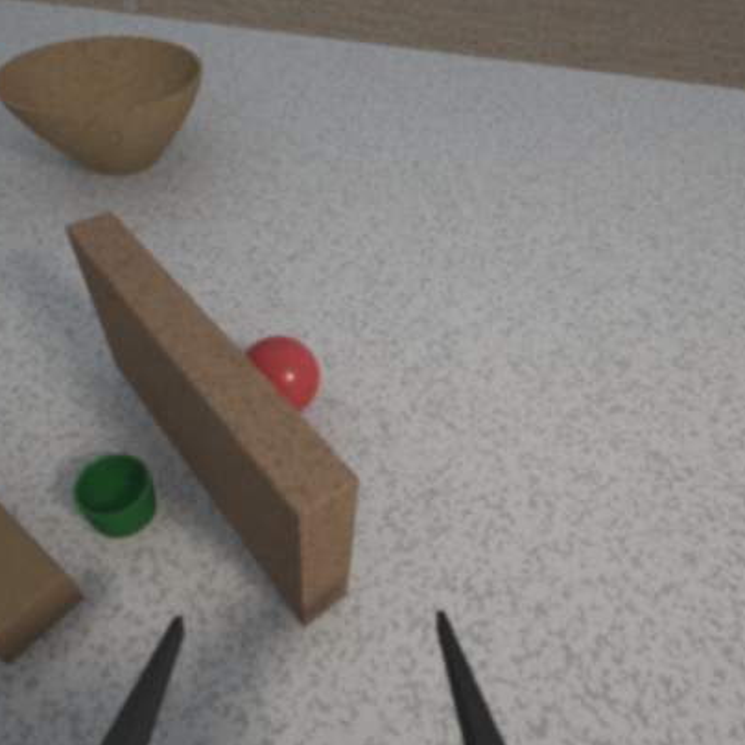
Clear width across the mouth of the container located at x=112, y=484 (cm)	2.8
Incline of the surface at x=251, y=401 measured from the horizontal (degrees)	0
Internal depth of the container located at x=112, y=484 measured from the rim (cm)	1.5
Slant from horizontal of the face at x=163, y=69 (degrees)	60
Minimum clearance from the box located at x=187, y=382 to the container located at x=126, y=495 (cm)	1.7
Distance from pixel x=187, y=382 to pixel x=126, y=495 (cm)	8.7
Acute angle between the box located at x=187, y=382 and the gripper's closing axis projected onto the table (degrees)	53
